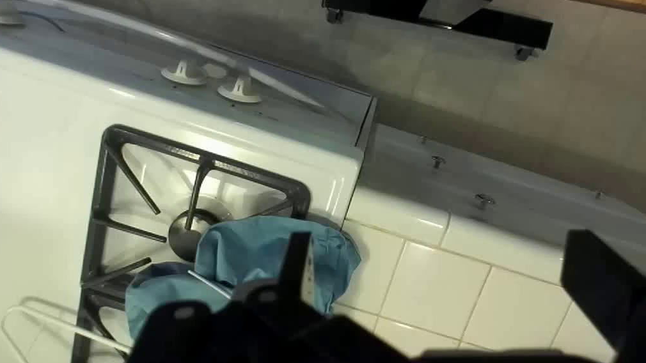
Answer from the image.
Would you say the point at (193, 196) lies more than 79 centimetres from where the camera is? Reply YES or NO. NO
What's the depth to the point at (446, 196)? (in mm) I'd estimate 650 millimetres.
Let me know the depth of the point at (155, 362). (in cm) The depth is 9.4 centimetres.
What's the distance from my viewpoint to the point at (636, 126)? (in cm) Maybe 147.9 centimetres.
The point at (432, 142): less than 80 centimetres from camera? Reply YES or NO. NO
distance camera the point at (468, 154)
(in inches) 54.9 inches.
